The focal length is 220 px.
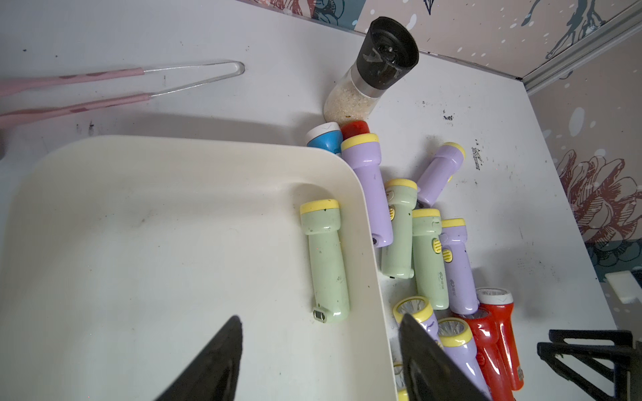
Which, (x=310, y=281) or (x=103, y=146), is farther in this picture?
(x=310, y=281)

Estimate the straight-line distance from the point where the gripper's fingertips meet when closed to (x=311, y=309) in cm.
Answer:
17.0

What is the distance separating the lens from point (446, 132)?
432 mm

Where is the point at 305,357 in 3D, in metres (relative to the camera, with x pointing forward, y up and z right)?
(0.237, -0.159, -0.015)

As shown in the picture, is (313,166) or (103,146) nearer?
(103,146)

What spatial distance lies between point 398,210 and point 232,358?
25.6 cm

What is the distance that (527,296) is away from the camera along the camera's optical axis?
394 mm

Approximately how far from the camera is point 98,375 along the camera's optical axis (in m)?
0.179

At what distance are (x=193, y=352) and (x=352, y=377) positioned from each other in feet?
0.531

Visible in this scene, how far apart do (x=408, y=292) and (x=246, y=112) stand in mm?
312

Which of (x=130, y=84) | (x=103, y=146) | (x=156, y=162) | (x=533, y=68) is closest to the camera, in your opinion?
(x=103, y=146)

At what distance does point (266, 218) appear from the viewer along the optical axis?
26.1 cm

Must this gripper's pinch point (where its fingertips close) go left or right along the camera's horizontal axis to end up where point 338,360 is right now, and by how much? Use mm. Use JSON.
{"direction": "right", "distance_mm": 20}

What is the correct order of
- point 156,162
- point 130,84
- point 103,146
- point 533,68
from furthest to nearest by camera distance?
1. point 533,68
2. point 130,84
3. point 156,162
4. point 103,146

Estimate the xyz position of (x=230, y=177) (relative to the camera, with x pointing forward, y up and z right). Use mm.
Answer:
(247, 19, -98)

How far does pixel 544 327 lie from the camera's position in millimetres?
389

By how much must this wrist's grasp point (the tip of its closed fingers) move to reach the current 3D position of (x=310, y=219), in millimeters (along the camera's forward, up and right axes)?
(149, 27, -10)

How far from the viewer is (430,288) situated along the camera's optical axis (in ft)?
0.932

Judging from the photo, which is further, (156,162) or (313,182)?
(313,182)

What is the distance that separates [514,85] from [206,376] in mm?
815

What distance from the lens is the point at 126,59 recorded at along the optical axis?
25.5 cm

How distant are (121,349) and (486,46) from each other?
79.5 centimetres

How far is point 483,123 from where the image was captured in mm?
485

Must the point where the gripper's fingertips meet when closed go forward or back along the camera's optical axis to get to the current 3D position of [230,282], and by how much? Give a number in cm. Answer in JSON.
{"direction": "forward", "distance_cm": 13.5}

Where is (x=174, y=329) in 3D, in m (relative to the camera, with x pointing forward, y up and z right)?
(0.205, -0.114, -0.132)

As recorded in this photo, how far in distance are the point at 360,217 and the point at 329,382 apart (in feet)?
0.553

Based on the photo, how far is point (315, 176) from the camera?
0.271 m
